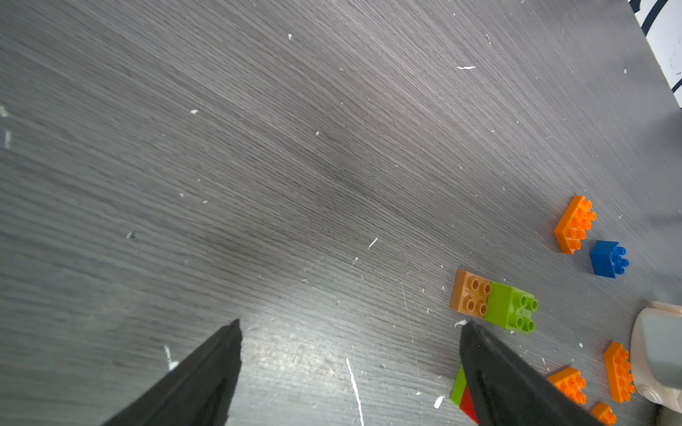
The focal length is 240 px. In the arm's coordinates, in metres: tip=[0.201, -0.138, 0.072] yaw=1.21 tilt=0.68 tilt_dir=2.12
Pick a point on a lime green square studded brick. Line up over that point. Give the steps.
Lime green square studded brick: at (512, 305)
Spot straight below the gripper: (302, 296)
Offset right in the image ≈ 0.166 m
Offset up in the image ≈ -0.021 m
Image right, in the arm's axes = (cos(yaw), sin(yaw)) = (cos(1.21), sin(1.21)) = (0.353, 0.936)
Image up, in the arm's axes = (-sin(yaw), cos(yaw)) = (-0.936, 0.353)
Move = offset right × image right + offset up × image up = 0.166 × (0.353, 0.936) + (-0.021) × (-0.936, 0.353) = (0.078, 0.148) m
Target = tip + move = (0.201, -0.138) + (0.078, 0.148) = (0.279, 0.010) m
Length of the move = √(0.078² + 0.148²) = 0.167 m
Lined up before moving (within 0.02 m)? 0.167 ≥ 0.02, so no
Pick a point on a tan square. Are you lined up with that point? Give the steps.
Tan square: at (467, 302)
Spot straight below the gripper: (302, 296)
Offset right in the image ≈ 0.133 m
Offset up in the image ≈ -0.018 m
Image right, in the arm's axes = (cos(yaw), sin(yaw)) = (cos(1.21), sin(1.21)) = (0.353, 0.936)
Image up, in the arm's axes = (-sin(yaw), cos(yaw)) = (-0.936, 0.353)
Move = offset right × image right + offset up × image up = 0.133 × (0.353, 0.936) + (-0.018) × (-0.936, 0.353) = (0.064, 0.118) m
Target = tip + move = (0.201, -0.138) + (0.064, 0.118) = (0.265, -0.020) m
Length of the move = √(0.064² + 0.118²) = 0.134 m
Lined up (within 0.02 m)? 0.134 ≥ 0.02, so no
